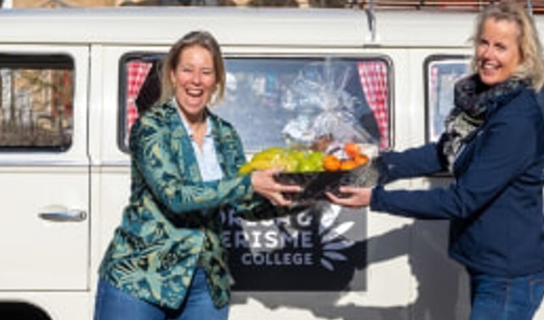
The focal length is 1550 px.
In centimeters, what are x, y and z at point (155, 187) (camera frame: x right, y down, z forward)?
(-39, 9, 526)

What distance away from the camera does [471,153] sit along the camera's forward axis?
5553 millimetres

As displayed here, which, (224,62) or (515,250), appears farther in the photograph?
(224,62)

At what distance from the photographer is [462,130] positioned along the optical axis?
5.74m

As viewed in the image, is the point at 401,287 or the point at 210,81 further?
the point at 401,287

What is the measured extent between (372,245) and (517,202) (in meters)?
1.16

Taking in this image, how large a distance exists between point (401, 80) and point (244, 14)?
73cm

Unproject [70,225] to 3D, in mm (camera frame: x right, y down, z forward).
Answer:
(-838, 270, 6465)

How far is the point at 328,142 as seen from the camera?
6.14 m

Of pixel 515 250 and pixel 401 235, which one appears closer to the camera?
pixel 515 250

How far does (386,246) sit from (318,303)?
0.38 m

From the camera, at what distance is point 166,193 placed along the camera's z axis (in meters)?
5.23

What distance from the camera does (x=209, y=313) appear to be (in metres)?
5.50

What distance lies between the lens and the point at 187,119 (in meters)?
5.49

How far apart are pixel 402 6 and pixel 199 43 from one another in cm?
269

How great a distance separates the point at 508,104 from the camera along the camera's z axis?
5449 mm

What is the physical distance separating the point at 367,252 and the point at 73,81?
4.71ft

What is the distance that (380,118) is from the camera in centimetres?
654

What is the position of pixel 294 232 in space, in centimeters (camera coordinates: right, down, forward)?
(9, 30, 650)

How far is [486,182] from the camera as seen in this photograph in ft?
17.6

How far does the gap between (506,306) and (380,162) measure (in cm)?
76
